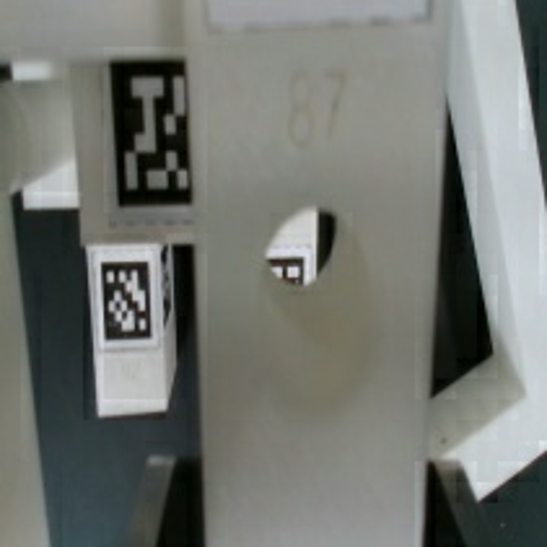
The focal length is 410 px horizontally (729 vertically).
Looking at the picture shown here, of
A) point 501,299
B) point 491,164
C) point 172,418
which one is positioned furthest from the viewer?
point 172,418

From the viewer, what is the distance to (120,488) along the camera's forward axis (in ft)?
0.74

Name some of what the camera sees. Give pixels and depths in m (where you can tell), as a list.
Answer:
- white post (130,309): 0.178 m
- black-and-white tag (154,120): 0.100 m
- flat white slab (317,374)

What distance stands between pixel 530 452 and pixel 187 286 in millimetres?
173

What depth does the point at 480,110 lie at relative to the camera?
173 millimetres

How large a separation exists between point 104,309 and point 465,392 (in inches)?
7.01

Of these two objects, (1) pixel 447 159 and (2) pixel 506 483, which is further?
(2) pixel 506 483

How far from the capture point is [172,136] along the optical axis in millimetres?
101

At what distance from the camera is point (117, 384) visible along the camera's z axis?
18.3 cm

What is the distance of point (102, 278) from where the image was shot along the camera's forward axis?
176mm

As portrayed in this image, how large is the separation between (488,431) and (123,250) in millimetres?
174

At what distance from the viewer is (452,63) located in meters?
0.19

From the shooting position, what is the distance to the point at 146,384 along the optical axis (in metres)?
0.18

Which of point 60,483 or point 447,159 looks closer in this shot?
point 447,159

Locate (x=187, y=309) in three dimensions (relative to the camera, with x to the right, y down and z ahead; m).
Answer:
(-0.044, 0.011, 0.212)

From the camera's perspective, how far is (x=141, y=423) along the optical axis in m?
0.22

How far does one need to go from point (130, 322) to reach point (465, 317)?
0.17 m

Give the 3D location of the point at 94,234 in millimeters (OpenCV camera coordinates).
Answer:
(-45, -6, 104)
